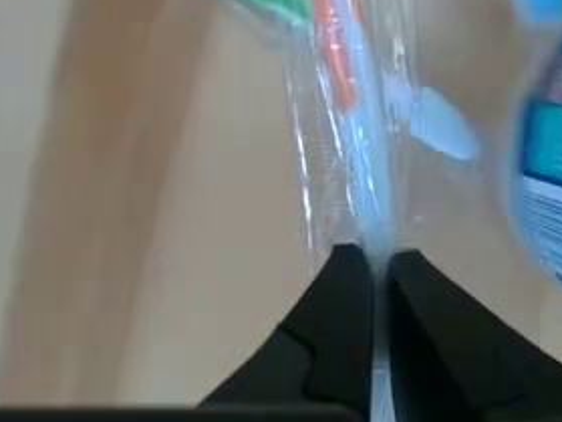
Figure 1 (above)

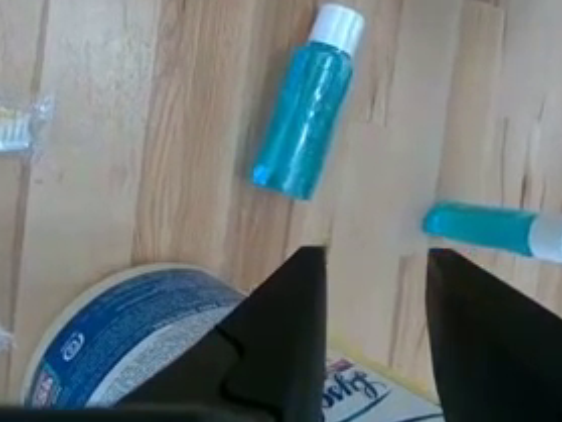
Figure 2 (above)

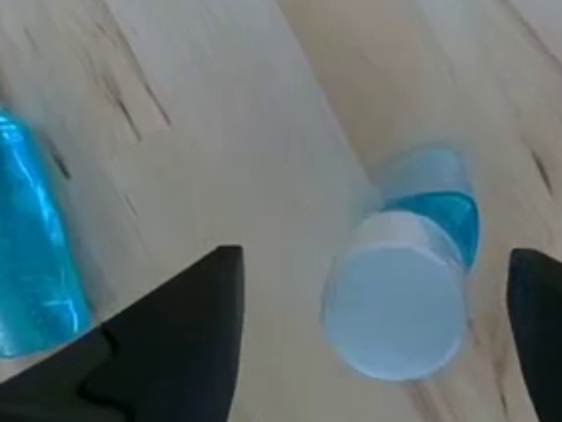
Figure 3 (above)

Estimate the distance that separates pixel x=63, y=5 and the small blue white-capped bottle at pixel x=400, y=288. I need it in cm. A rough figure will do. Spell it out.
fourteen centimetres
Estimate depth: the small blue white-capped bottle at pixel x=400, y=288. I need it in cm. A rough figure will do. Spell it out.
ten centimetres
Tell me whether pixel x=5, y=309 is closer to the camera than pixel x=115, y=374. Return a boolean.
false
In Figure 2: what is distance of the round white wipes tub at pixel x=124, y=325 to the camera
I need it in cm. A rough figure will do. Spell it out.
twenty-three centimetres
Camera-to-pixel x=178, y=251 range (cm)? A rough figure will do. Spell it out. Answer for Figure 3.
twenty centimetres
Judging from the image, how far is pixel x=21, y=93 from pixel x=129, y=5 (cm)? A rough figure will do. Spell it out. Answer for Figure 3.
four centimetres
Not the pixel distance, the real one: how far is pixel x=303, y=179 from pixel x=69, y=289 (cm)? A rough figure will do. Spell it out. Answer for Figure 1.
eight centimetres
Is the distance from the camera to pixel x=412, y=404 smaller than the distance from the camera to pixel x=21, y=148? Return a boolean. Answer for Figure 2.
true
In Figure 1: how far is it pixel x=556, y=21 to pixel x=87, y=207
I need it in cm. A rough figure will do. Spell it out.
sixteen centimetres
